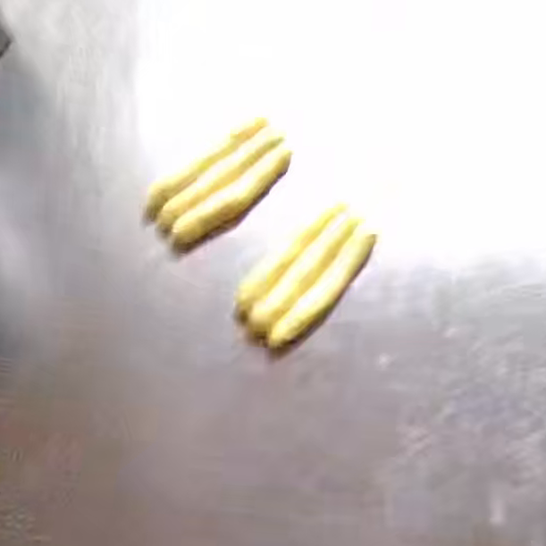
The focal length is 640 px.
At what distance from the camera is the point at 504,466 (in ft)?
1.28

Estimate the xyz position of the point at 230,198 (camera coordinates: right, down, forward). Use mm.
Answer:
(-29, -50, 436)

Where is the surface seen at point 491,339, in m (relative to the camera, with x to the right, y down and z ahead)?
(0.144, 0.044, 0.420)

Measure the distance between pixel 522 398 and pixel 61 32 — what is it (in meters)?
0.42

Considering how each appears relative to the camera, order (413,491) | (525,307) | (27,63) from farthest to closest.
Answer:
(27,63) > (525,307) > (413,491)

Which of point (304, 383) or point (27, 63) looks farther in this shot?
point (27, 63)

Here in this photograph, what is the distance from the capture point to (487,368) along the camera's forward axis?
1.355ft

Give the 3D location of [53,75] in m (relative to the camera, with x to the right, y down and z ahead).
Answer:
(-0.161, -0.144, 0.470)

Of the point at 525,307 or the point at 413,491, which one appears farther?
the point at 525,307

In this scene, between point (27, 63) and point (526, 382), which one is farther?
point (27, 63)

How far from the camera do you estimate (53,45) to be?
47.8 centimetres

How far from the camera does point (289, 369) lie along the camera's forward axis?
0.41 meters

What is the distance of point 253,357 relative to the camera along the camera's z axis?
40.8 centimetres

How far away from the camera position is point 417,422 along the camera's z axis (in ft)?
1.32

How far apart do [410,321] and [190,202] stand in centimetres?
16.7

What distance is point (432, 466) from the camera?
392 mm

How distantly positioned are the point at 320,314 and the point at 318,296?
12 millimetres

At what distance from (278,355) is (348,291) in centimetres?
6.3

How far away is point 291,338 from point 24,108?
10.15 inches

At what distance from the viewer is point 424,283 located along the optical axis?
1.403 ft

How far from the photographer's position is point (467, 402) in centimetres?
40.6

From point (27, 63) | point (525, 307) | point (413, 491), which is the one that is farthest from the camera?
point (27, 63)
